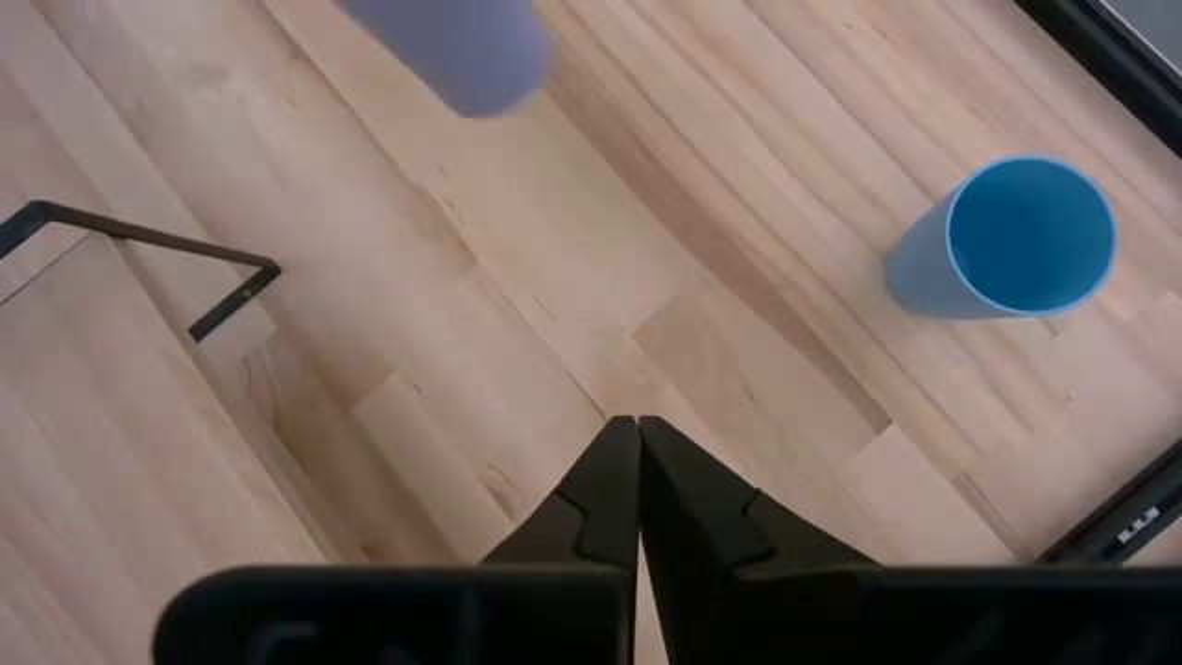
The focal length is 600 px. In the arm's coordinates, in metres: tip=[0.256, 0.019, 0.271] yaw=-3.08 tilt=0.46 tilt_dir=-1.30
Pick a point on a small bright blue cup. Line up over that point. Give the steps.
Small bright blue cup: pixel (1007, 252)
Spot straight below the gripper: (647, 406)
Error right in the picture ≈ 0.215 m
Error up in the picture ≈ 0.093 m
Picture right, in the arm's axes = (cos(yaw), sin(yaw)) = (cos(-3.08), sin(-3.08)) = (-0.998, -0.062)
Picture up, in the arm's axes = (-sin(yaw), cos(yaw)) = (0.062, -0.998)
Move = error right * picture right + error up * picture up = 0.215 * (-0.998, -0.062) + 0.093 * (0.062, -0.998) = (-0.209, -0.106) m
New position = tip + move = (0.256, 0.019) + (-0.209, -0.106) = (0.047, -0.087) m
Length of the move = sqrt((-0.209)^2 + (-0.106)^2) = 0.234 m
Lined up before the move (within 0.02 m)? 0.234 >= 0.02, so no
